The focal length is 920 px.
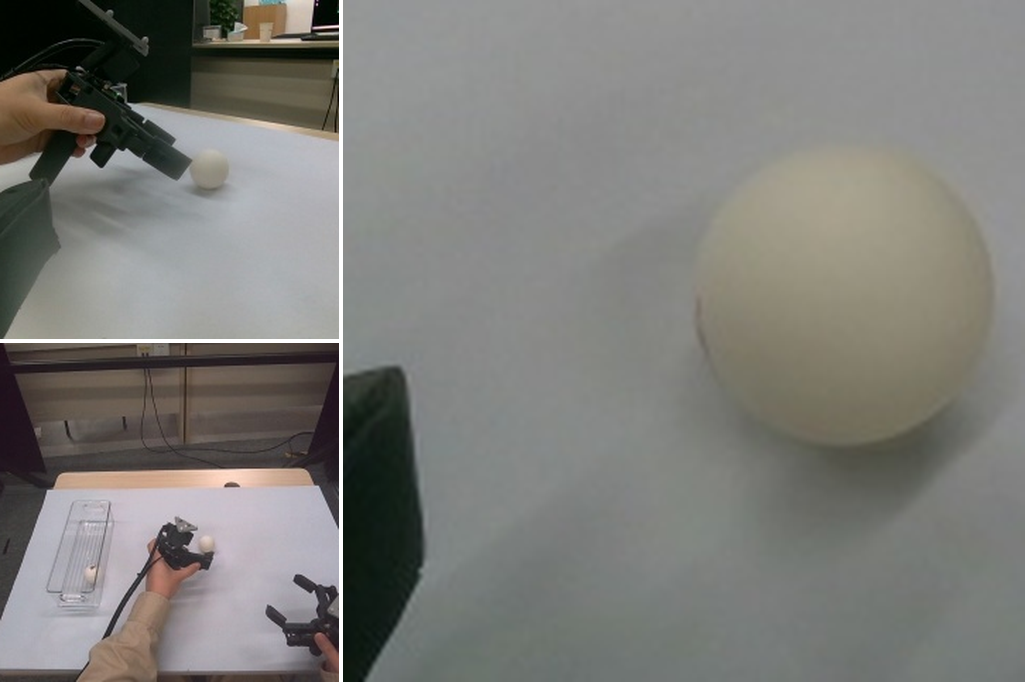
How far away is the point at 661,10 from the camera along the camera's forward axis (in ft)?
0.610

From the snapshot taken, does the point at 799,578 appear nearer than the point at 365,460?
No

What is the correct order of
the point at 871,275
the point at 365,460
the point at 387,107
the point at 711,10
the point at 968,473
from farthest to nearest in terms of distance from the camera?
the point at 711,10 → the point at 387,107 → the point at 968,473 → the point at 871,275 → the point at 365,460

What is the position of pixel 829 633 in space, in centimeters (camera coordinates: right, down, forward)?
(1.9, 3.9, 11.9)

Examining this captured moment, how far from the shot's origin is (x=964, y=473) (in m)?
0.133

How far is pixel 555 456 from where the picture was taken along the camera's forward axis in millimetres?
131

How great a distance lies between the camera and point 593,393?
0.449ft

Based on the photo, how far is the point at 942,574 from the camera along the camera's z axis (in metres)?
0.125

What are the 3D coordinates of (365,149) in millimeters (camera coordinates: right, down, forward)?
(-55, -33, 160)

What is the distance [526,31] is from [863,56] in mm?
67

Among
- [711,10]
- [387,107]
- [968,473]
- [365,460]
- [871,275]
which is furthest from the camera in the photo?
[711,10]

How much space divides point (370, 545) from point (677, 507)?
0.054 m

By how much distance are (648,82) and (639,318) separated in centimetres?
5.4

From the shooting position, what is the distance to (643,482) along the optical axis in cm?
13.0

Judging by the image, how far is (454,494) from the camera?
127 mm

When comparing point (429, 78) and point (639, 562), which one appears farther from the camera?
point (429, 78)

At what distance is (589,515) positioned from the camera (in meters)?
0.126

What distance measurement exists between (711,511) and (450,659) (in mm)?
39

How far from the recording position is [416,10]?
0.592 feet

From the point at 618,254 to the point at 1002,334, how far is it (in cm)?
6.4

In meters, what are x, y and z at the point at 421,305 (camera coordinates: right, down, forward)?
(-0.041, -0.006, 0.143)

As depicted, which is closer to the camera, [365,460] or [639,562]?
[365,460]

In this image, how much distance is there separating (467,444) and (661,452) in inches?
1.09
